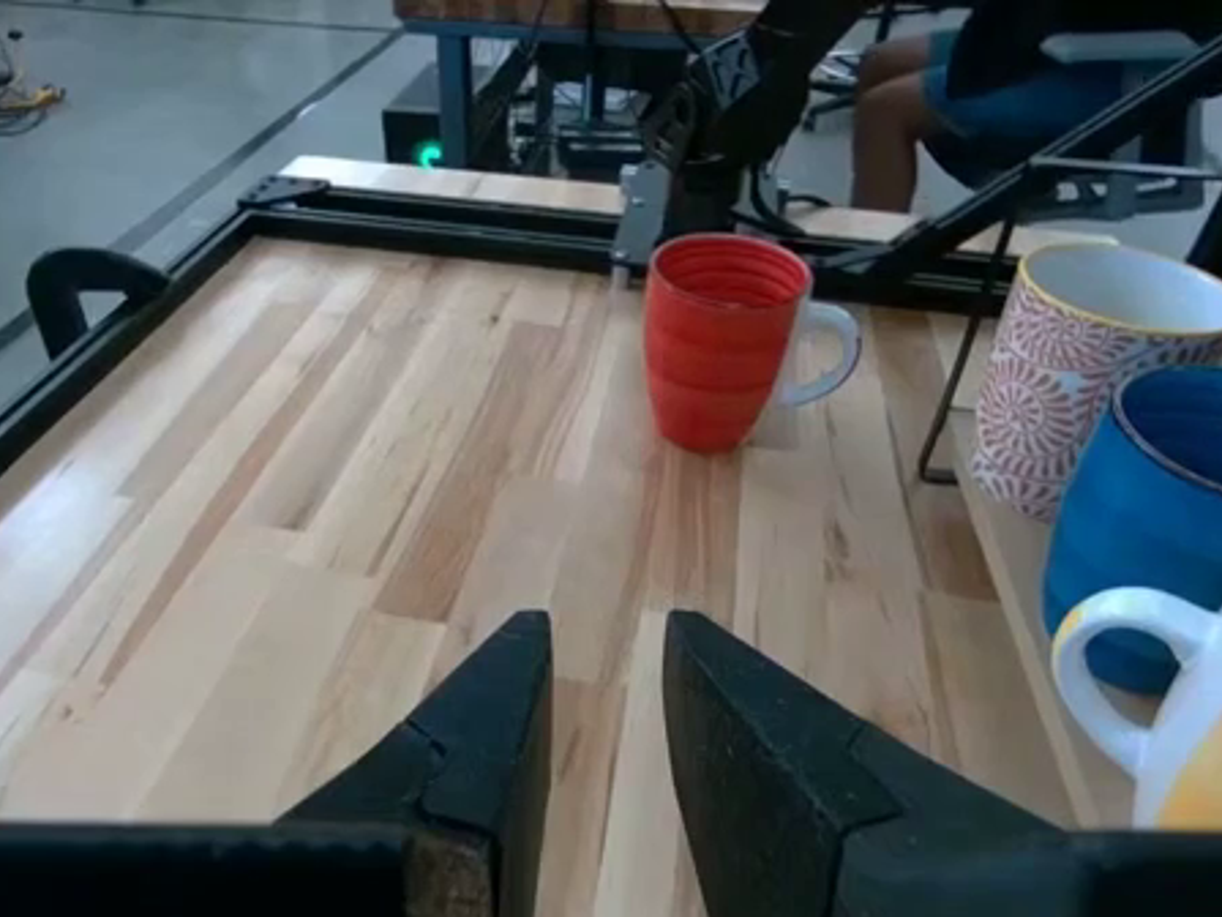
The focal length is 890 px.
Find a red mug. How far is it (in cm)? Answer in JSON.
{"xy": [754, 277], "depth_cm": 49.2}
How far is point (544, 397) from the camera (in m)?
0.564
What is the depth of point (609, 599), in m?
0.433
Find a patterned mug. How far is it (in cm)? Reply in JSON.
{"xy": [1182, 312], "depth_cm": 37.0}
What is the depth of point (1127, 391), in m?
0.317
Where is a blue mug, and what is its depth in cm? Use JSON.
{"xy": [1171, 500], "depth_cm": 29.0}
